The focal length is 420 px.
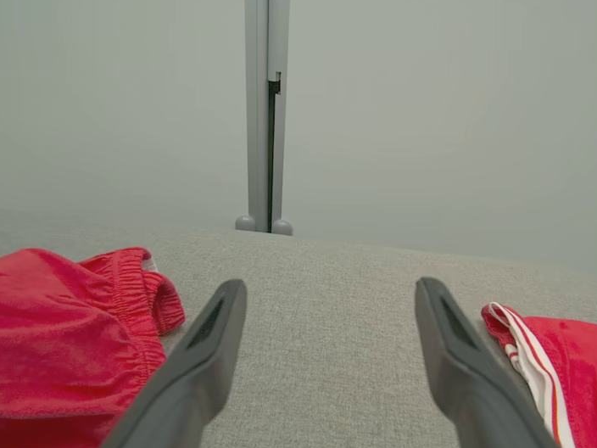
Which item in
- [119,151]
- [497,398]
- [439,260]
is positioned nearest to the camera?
[497,398]

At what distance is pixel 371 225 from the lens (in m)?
0.813

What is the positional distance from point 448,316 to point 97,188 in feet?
2.896

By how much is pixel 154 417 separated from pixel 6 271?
0.705ft

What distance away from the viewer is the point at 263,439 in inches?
8.60

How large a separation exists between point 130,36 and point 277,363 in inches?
26.58

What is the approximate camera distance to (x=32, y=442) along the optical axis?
187 mm

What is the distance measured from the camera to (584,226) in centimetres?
75.6

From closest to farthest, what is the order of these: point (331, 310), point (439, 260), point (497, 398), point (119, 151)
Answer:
point (497, 398) < point (331, 310) < point (439, 260) < point (119, 151)

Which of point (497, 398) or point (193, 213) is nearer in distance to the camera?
point (497, 398)

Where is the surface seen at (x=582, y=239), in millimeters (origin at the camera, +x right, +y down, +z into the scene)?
(545, 29, 767)

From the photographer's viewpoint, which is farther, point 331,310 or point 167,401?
point 331,310

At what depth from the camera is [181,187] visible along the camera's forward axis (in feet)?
2.730

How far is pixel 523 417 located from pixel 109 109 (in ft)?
2.800

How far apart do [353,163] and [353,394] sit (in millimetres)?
569

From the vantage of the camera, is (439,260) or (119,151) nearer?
(439,260)

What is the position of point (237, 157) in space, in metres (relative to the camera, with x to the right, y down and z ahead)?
(-0.114, -0.124, 0.797)

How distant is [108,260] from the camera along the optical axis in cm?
28.1

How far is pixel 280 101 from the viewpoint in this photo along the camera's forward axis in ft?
2.459

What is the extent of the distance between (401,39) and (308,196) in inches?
12.26

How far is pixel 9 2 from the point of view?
73.9cm

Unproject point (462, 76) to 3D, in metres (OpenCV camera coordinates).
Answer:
(0.272, -0.244, 0.692)

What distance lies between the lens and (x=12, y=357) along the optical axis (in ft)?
0.592
